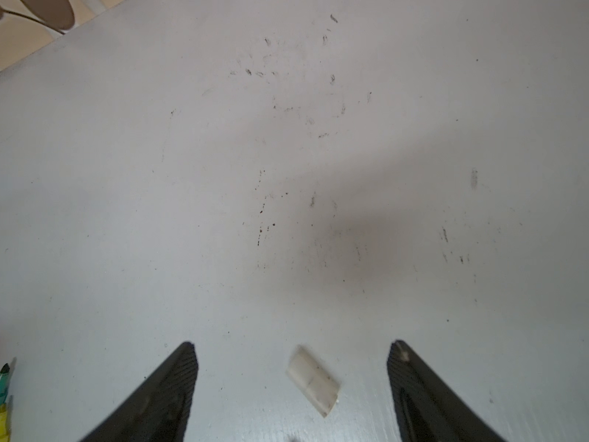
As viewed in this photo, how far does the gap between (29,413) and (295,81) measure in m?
0.386

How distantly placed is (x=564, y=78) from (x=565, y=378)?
0.614 ft

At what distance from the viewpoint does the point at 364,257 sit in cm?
18.6

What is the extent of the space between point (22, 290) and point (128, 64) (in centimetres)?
28.0

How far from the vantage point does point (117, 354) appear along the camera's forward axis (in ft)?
0.731

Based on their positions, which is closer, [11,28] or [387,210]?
[387,210]

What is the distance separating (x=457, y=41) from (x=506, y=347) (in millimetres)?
219

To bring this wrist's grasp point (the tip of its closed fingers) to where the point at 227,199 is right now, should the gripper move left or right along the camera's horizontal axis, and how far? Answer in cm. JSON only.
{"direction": "left", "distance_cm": 6.0}

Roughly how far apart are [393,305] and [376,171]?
95mm

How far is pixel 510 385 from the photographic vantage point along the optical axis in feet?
0.488

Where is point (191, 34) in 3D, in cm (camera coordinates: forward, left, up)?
(29.7, 12.6, 21.4)

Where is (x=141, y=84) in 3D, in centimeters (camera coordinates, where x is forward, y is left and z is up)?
(30.0, 18.9, 15.8)

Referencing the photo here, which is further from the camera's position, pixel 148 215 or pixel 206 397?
pixel 148 215

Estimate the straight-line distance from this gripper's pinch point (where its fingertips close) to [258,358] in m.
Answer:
0.109

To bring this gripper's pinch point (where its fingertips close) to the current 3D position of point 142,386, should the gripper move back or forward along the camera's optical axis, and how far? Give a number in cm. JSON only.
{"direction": "back", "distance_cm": 2.6}

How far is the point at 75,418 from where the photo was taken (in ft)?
0.720

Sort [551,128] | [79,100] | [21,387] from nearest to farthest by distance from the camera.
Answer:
[551,128] → [21,387] → [79,100]

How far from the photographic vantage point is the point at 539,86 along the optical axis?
180 mm

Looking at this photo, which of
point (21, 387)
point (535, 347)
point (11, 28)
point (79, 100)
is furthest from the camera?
point (11, 28)

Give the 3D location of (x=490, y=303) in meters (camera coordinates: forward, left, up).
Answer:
(0.160, -0.124, -0.049)

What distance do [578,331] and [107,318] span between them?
353 mm

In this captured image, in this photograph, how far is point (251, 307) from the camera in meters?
0.200

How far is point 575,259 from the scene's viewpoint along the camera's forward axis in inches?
6.04

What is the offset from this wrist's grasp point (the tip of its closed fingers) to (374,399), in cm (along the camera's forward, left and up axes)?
(6.9, -5.4, -6.1)

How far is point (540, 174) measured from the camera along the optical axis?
0.551 ft

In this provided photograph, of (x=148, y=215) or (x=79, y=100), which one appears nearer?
(x=148, y=215)

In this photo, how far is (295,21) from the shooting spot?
10.11 inches
